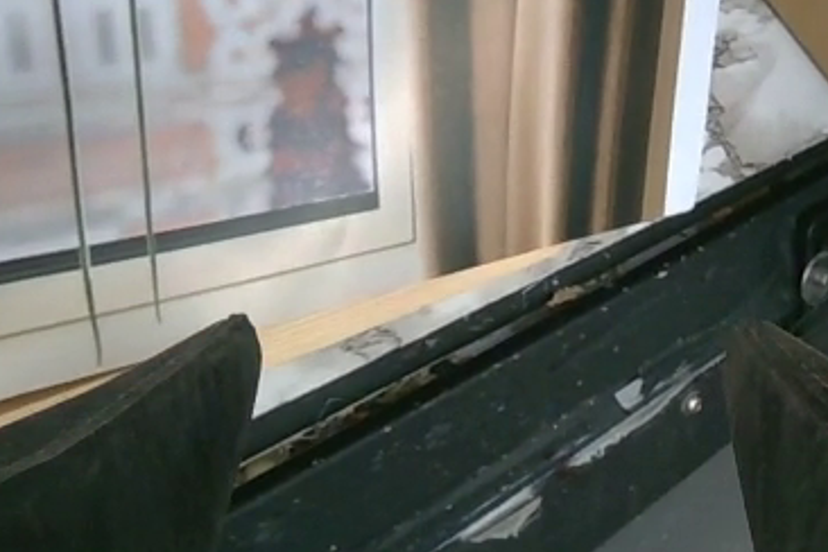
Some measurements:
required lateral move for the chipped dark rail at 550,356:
Right.
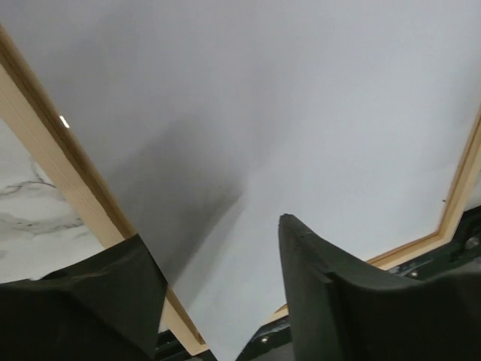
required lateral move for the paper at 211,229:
Left.
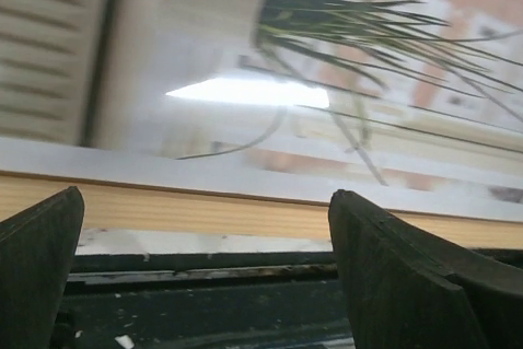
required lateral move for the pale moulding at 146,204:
Left.
